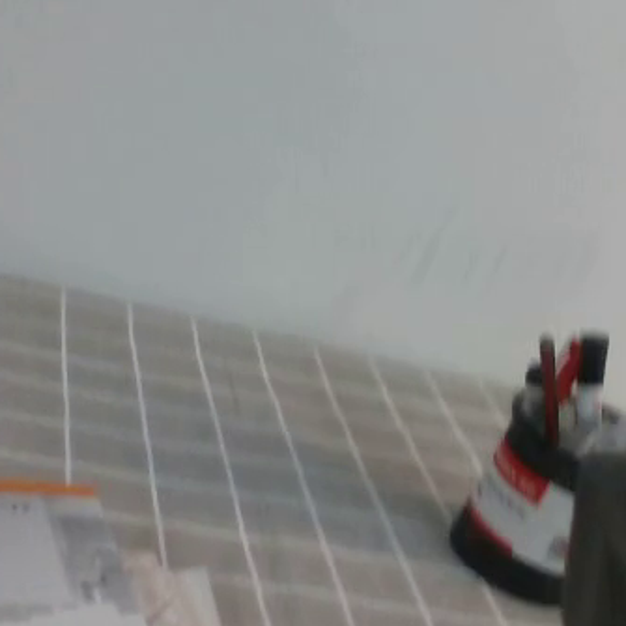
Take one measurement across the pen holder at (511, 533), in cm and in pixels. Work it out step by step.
True size ≈ 8.7 cm
Edge pixels: (494, 586), (562, 448)
Apparent size = √((562 − 494)² + (586 − 448)²) = 154 px
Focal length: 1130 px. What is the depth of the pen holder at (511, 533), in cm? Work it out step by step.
Distance = focal length × true size / apparent size = 1130 × 8.7 / 154 = 63.8 cm
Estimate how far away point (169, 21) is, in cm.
72.3
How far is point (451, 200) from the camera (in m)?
0.809
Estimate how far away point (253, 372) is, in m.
0.760
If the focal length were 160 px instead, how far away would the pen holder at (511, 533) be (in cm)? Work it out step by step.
Distance = focal length × true size / apparent size = 160 × 8.7 / 154 = 9.0 cm
